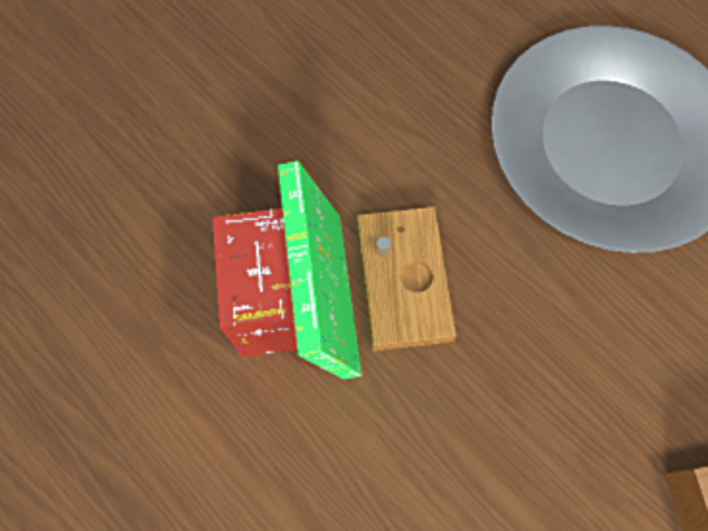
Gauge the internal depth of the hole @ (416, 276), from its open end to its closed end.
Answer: ~0.6 cm
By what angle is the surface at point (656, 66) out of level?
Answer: ~19°
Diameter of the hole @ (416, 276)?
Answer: ~2.0 cm
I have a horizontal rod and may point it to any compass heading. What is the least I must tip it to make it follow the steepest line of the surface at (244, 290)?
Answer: ~0°
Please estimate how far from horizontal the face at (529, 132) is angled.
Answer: ~23°
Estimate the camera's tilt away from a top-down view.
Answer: ~18°
